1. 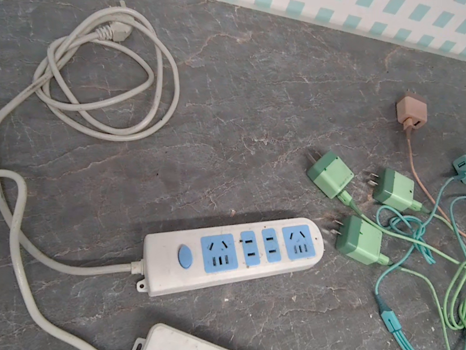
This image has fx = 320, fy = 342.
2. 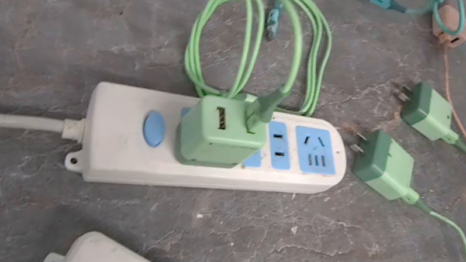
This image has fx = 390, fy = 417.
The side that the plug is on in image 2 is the right.
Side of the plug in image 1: right.
